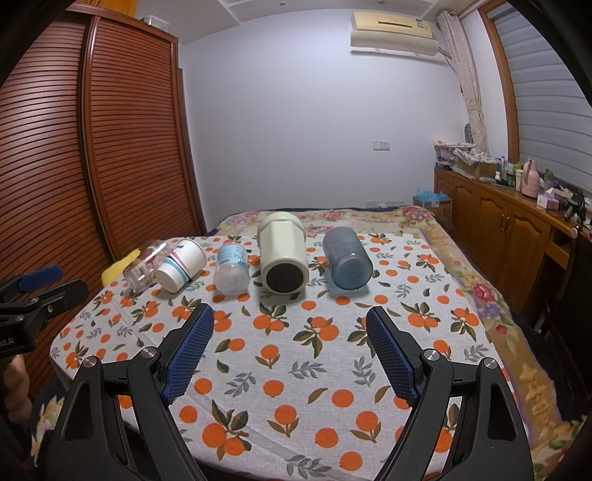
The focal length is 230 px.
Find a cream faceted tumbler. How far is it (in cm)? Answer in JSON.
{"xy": [280, 232], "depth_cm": 35.5}
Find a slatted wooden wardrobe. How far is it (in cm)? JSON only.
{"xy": [126, 149], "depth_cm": 77.5}
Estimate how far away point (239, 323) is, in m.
0.286
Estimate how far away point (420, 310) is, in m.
0.265
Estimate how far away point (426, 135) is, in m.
1.798
